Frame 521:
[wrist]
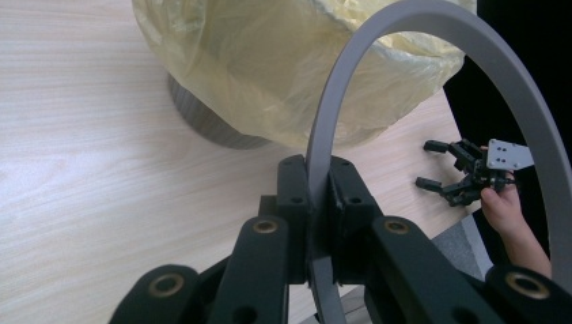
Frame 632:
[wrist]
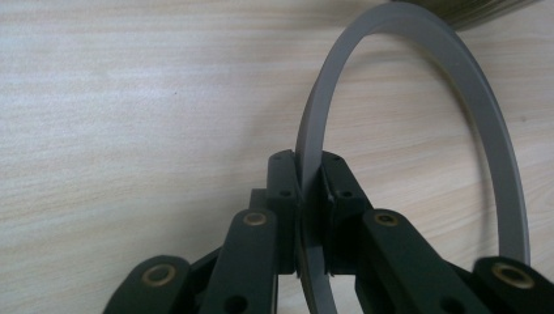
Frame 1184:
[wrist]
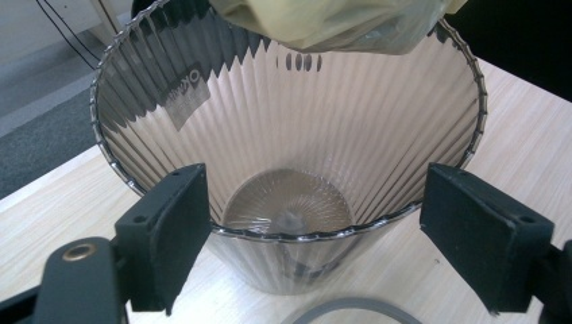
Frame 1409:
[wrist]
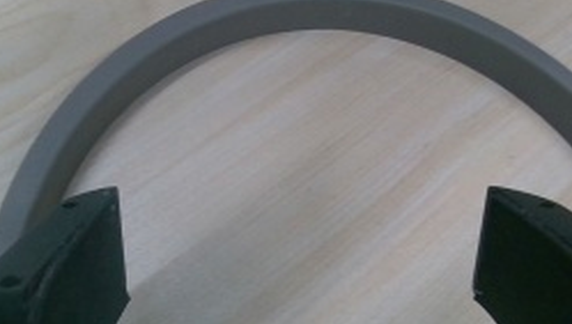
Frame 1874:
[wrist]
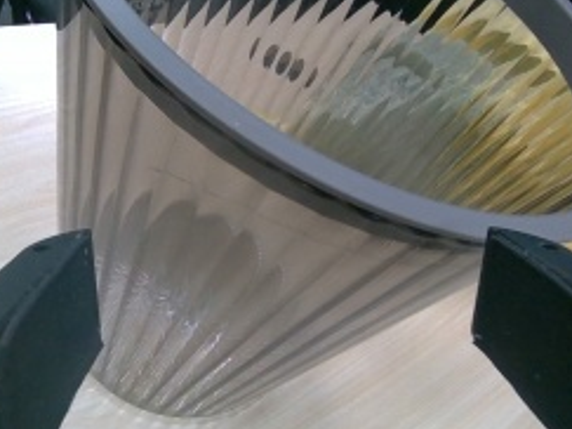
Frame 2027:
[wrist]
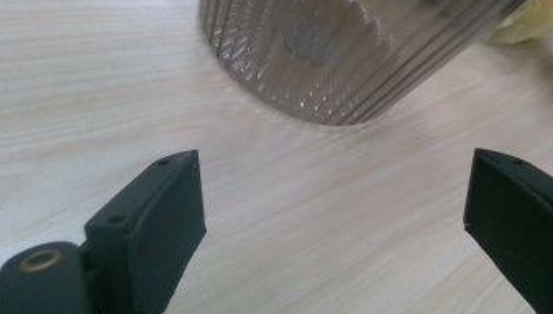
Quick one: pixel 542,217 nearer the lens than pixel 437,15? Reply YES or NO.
YES
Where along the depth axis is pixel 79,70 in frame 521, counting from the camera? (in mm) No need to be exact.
306 millimetres
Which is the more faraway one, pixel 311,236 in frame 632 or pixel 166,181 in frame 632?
pixel 166,181 in frame 632
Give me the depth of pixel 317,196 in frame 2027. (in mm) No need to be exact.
219 millimetres
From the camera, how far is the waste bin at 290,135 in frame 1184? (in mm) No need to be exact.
320 millimetres
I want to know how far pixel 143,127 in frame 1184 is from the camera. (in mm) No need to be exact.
187 millimetres
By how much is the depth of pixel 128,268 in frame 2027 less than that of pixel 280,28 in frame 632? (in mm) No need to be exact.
88 millimetres
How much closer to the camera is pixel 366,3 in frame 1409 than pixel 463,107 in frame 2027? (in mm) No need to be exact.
143 millimetres
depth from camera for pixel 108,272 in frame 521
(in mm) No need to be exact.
280 millimetres
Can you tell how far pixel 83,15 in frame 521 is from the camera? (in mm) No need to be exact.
319 millimetres
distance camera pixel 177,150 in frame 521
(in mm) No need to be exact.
338 millimetres
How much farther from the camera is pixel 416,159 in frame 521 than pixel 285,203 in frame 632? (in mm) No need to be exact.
473 millimetres
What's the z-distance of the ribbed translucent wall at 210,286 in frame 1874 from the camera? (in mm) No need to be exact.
158 millimetres
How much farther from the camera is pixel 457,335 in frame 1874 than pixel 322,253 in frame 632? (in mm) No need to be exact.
365 millimetres
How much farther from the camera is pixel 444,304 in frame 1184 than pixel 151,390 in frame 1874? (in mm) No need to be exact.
57 millimetres
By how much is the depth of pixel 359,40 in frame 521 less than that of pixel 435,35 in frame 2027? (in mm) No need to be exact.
60 millimetres
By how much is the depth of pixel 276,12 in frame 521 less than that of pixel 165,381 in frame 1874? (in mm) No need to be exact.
94 millimetres
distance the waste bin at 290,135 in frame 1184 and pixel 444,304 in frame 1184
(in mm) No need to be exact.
254 millimetres
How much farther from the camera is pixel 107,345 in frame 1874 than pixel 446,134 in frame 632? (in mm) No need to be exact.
37 millimetres
